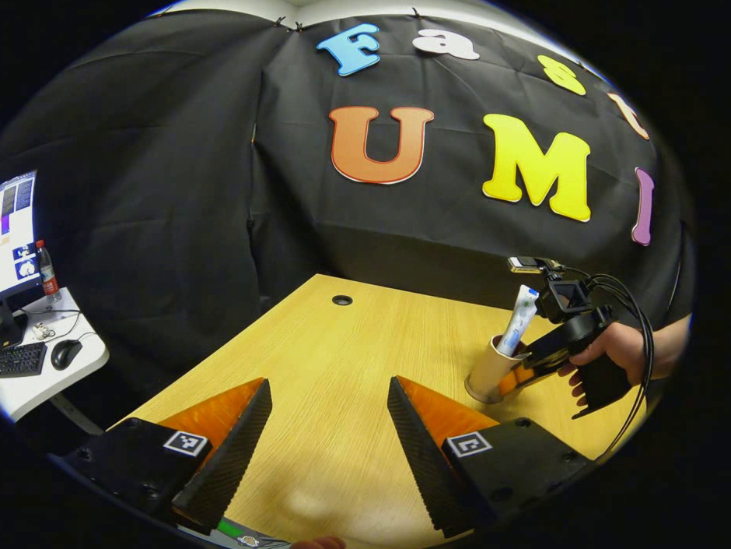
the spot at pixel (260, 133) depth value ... 0.623 m
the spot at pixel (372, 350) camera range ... 0.434 m
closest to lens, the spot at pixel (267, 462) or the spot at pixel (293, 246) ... the spot at pixel (267, 462)
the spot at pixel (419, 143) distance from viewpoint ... 0.583 m
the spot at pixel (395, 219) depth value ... 0.655 m
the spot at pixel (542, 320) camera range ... 0.581 m
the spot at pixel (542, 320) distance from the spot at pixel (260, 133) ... 1.068 m
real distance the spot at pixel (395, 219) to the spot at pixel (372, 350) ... 0.396 m
